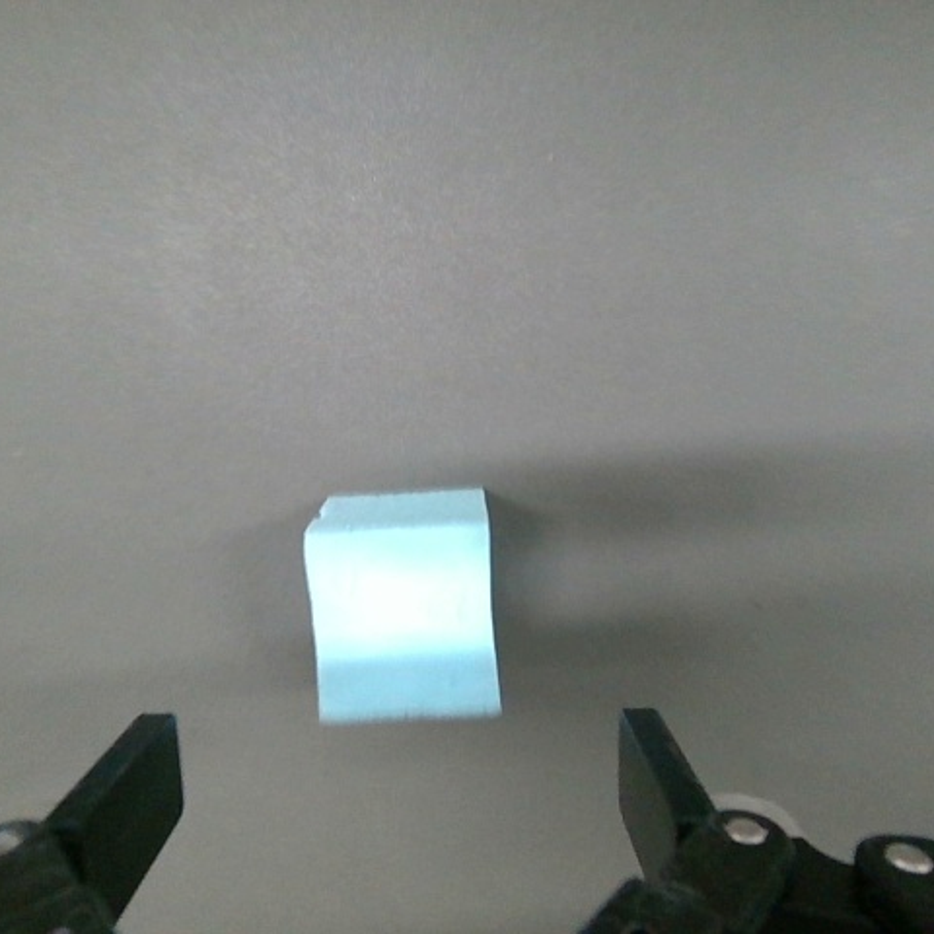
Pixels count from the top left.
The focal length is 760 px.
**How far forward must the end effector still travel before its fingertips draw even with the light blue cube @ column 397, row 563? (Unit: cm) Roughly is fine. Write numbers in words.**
seven centimetres

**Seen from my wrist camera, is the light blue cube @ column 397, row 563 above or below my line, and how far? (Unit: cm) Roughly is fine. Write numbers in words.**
up: three centimetres

